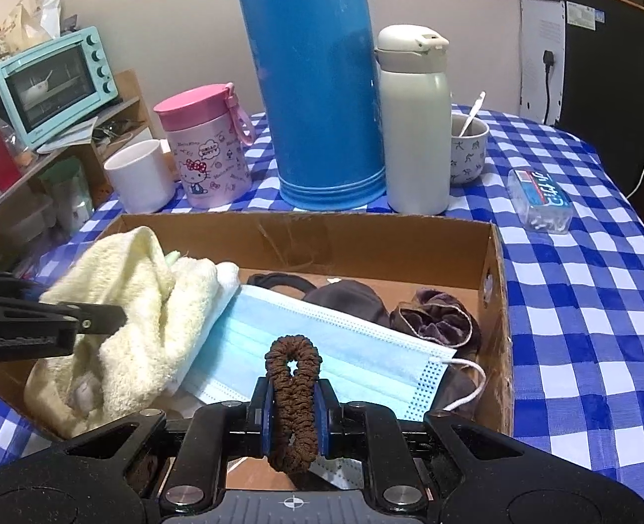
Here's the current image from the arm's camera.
### Say the depth of the blue thermos at [314, 79]. Use inches. Just the number.
12.4

### Say the depth of the cardboard box at [344, 248]. Use inches. Just the number.
11.3

### Say the depth of the checked tablecloth at [593, 328]. Use inches. Just the number.
9.3

### Say the depth of the brown scrunchie at [293, 392]. Use inches. Just the number.
4.8

